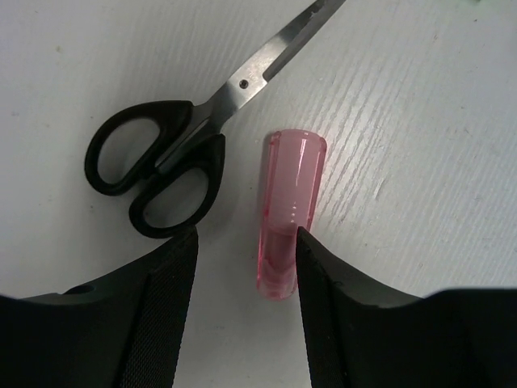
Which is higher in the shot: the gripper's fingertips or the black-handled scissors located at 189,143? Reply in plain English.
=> The black-handled scissors located at 189,143 is higher in the shot.
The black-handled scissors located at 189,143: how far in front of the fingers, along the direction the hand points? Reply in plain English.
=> Looking down the gripper's axis, the fingertips are behind the black-handled scissors located at 189,143 by 3.4 cm.
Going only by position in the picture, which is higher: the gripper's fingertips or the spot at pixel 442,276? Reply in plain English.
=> The gripper's fingertips are higher in the picture.
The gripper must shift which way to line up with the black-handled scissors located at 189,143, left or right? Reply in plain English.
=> To center on the black-handled scissors located at 189,143, the arm must translate left.
